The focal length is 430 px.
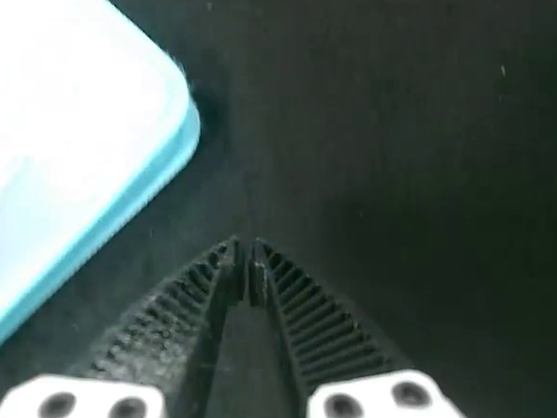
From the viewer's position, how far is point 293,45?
0.19m

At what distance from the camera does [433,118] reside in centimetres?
17.5

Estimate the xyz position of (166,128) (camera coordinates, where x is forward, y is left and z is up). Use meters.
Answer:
(0.184, 0.048, 0.034)

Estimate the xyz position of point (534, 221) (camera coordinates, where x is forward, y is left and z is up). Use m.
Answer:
(0.166, -0.097, -0.005)

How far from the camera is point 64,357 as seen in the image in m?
0.18

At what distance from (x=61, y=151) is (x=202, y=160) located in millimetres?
64

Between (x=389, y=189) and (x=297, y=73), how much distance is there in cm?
6.3

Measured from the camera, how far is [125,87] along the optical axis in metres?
0.19

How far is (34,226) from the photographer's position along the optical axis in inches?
7.35

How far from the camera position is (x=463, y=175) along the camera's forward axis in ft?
0.56

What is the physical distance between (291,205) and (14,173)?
12.5 centimetres

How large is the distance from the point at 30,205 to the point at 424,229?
0.549ft

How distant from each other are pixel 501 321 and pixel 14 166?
0.694 feet

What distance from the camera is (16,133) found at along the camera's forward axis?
195 millimetres

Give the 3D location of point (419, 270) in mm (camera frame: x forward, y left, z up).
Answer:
(169, -54, -24)

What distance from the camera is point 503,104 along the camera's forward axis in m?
0.17

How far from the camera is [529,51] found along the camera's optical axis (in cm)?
17.3
